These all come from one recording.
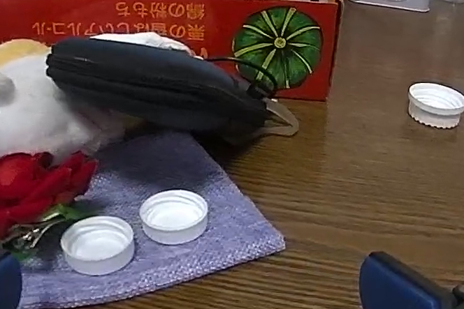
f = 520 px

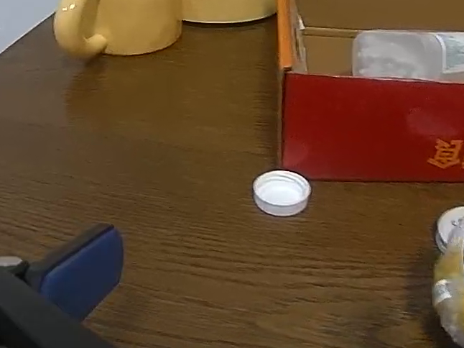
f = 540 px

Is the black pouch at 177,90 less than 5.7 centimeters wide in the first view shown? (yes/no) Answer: yes
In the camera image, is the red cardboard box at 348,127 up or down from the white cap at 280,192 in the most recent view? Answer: up
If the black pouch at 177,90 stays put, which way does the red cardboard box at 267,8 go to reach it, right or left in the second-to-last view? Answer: left
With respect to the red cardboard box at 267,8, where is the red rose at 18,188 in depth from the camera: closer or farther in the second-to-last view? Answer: closer
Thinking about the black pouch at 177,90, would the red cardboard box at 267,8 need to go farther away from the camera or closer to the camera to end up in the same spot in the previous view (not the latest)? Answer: closer
